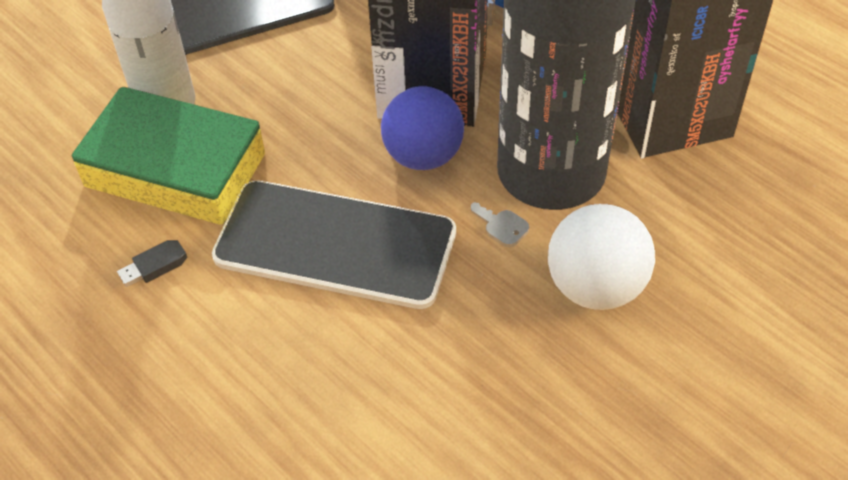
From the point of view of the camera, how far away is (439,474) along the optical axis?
642 mm

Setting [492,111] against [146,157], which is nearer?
[146,157]

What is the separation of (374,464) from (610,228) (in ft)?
0.640

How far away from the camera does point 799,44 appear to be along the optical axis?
2.778 ft

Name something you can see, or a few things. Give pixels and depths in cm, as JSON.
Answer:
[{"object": "phone", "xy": [336, 244], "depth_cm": 73.2}]

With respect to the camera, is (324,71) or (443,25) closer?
(443,25)

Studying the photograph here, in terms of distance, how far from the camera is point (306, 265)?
72.3cm

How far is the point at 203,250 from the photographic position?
2.435ft

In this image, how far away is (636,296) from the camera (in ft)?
2.247

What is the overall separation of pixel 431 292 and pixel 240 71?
253mm

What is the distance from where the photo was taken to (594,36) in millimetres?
634

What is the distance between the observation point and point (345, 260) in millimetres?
724

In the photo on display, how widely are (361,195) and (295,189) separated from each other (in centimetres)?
4.5

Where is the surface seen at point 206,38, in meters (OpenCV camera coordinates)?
(-0.165, -0.153, 0.854)

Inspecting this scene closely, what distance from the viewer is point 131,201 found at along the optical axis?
2.523 feet

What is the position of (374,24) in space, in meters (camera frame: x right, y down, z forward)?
(-0.033, -0.142, 0.738)

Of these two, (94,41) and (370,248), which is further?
(94,41)

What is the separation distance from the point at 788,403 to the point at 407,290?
0.239 m
